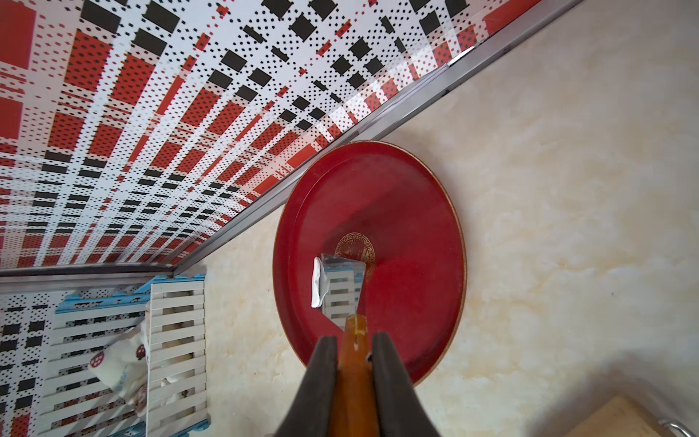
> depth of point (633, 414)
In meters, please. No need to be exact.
~0.16 m
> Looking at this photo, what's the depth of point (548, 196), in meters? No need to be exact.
~0.23 m
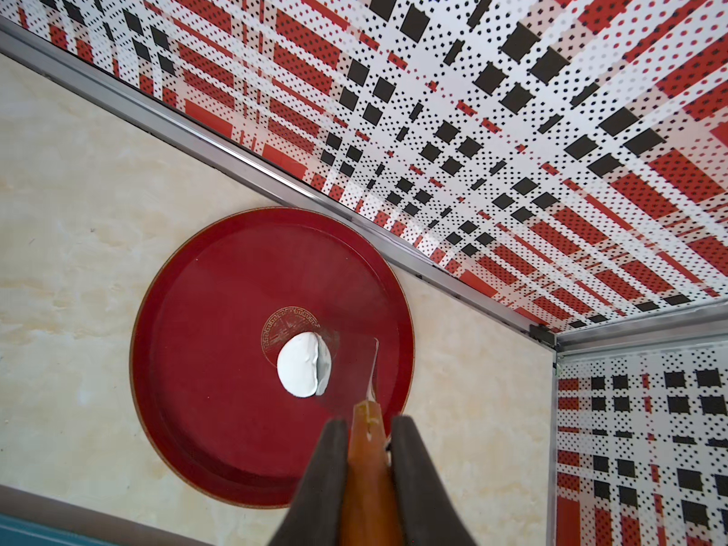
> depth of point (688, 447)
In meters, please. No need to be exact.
~0.37 m
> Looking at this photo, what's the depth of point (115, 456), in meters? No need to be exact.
~0.28 m
